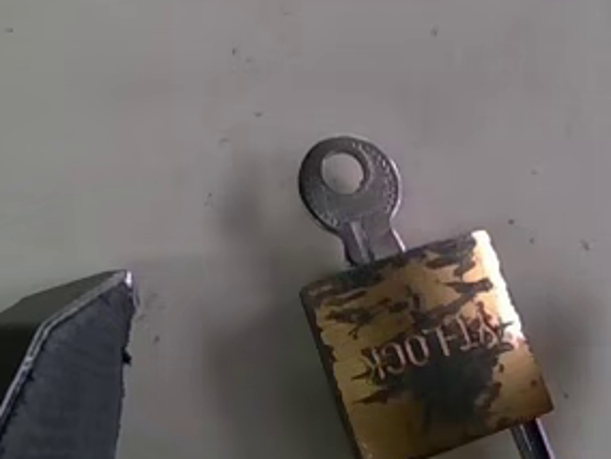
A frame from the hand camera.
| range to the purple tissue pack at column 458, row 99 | Not in the image. |
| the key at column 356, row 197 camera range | 11 centimeters. |
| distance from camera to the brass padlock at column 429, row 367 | 10 centimeters. |
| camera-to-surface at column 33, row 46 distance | 11 centimeters. |
